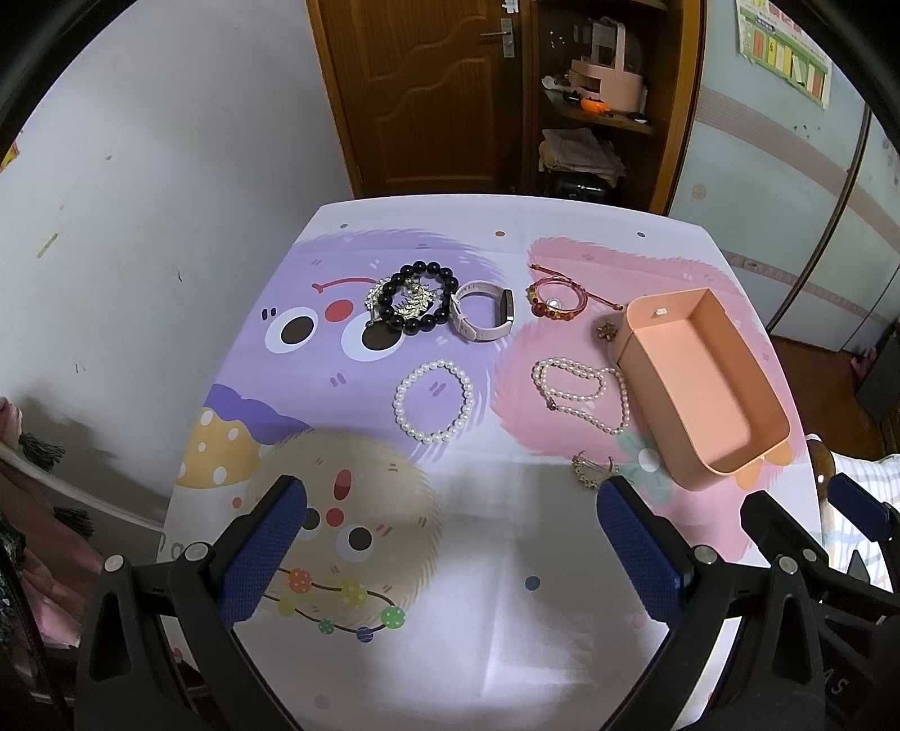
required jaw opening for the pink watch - 6.0 cm
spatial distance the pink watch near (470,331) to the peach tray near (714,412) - 25.1 cm
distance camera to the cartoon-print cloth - 21.3 cm
